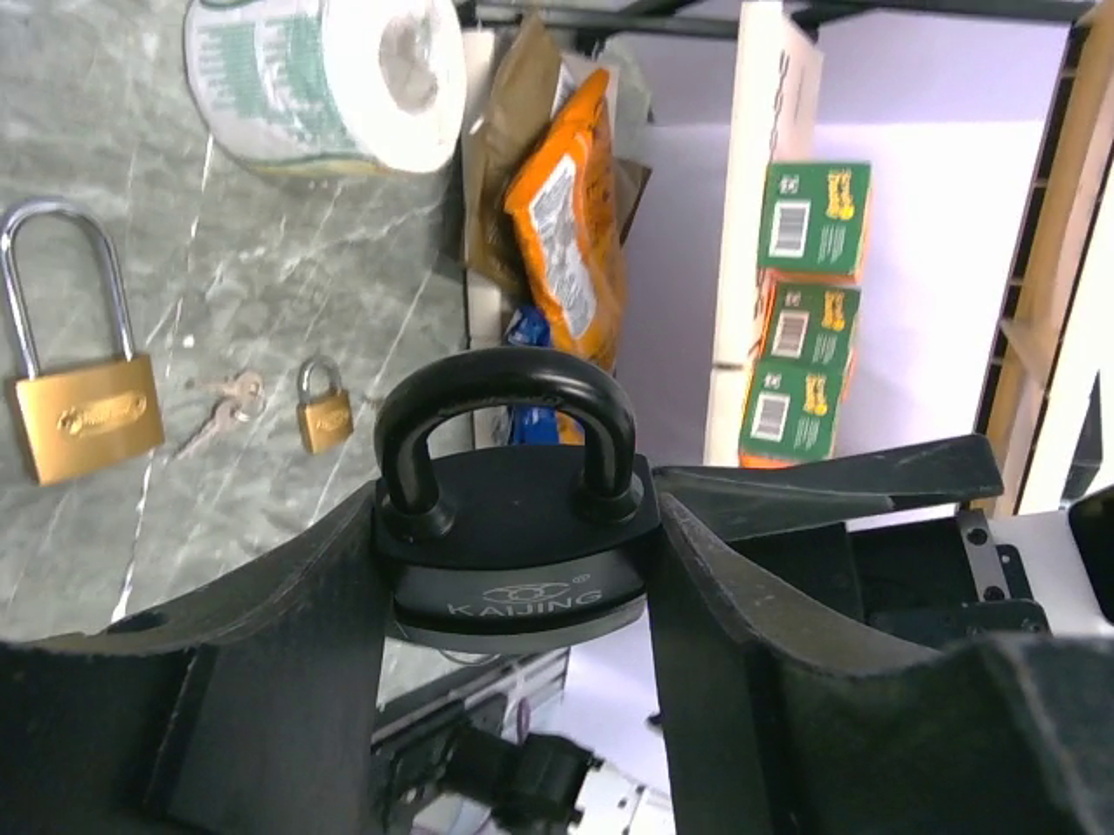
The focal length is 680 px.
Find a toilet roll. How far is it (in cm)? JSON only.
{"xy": [307, 86], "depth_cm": 29.4}
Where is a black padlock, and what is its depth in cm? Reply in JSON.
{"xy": [512, 548], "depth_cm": 11.9}
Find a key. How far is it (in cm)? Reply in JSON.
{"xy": [230, 416], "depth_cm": 37.3}
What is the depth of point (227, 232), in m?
0.354
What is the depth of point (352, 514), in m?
0.120
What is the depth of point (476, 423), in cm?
57.7
